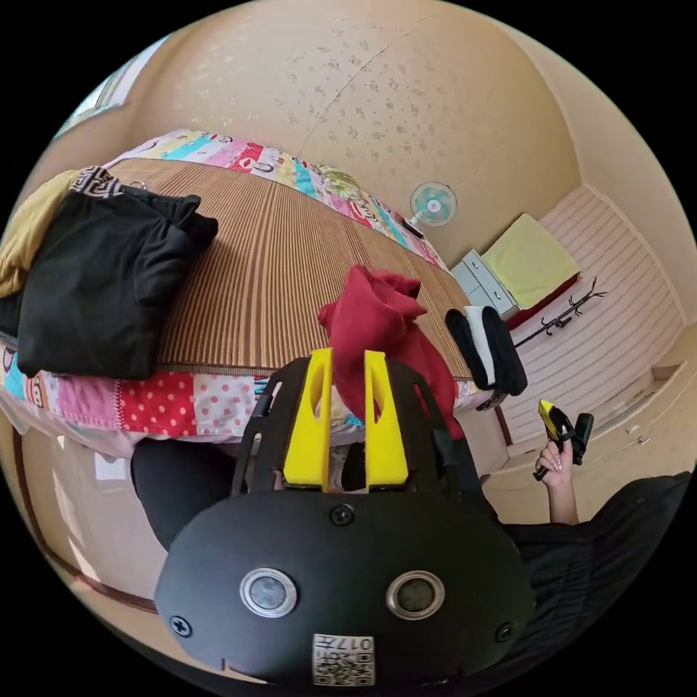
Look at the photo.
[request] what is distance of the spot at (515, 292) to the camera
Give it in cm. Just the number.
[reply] 176.9
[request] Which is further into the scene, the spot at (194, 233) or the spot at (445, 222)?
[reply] spot at (445, 222)
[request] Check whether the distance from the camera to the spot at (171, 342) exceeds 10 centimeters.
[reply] Yes
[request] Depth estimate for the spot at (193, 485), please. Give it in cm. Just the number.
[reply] 19.5
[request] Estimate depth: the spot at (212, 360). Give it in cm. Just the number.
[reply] 24.4
